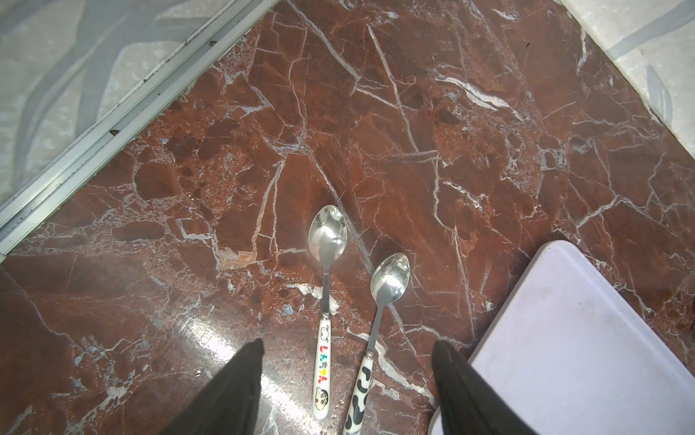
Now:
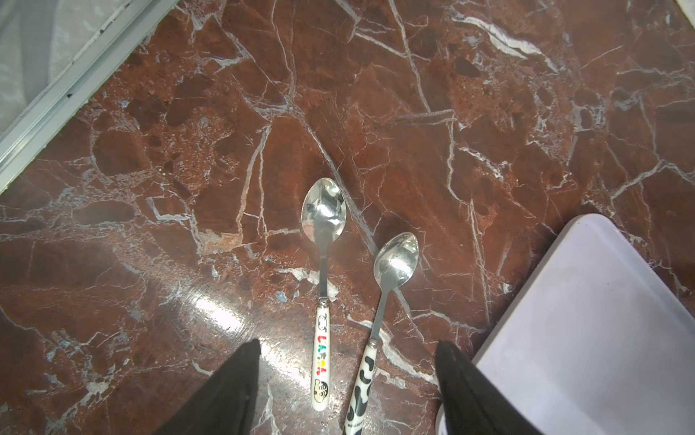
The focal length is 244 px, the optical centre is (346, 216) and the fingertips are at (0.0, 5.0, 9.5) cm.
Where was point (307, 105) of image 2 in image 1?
[316, 145]
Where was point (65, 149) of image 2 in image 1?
[111, 177]
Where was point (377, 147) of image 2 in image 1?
[374, 180]
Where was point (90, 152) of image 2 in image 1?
[132, 180]
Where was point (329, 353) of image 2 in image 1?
[329, 363]
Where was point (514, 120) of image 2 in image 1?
[489, 160]
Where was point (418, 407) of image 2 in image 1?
[411, 419]
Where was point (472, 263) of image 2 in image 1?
[457, 282]
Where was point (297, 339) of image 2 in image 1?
[301, 349]
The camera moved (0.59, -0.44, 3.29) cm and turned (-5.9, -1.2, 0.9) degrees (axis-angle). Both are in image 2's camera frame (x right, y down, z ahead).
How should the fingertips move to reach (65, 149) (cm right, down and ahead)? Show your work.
In image 1: (111, 177)
Lens distortion: small
Without the rotation = (111, 177) rotated by (5.9, 1.2, -0.9) degrees = (115, 155)
Parallax in x = 115 - 65 = 50 px
Pixels from centre = 115 - 346 = -231 px
Depth = (focal length · move right - pixels from centre · move ahead) / parallax = (244 · 0.59 - (-231) · 3.29) / 50 = (143.96 - (-759.99)) / 50 = 903.95 / 50 = 18.1 cm
Right of the camera ≈ -20.9 cm
Down from the camera ≈ -4.7 cm
From the fingertips = (right, down, depth) - fingertips = (-20.9, -4.7, 18.1) - (0.0, 5.0, 9.5) = (-20.9, -9.7, 8.6) cm
Would closing now pinch that exact spot? no
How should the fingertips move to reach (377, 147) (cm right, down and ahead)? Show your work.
In image 1: (374, 180)
Lens distortion: small
Without the rotation = (374, 180) rotated by (5.9, 1.2, -0.9) degrees = (379, 153)
Parallax in y = 153 - 147 = 6 px, too small to triangulate
Estimated depth ≈ 21.8 cm
Right of the camera ≈ 2.8 cm
Down from the camera ≈ -5.8 cm
From the fingertips = (right, down, depth) - fingertips = (2.8, -5.8, 21.8) - (0.0, 5.0, 9.5) = (2.8, -10.8, 12.3) cm
Would closing now pinch that exact spot? no
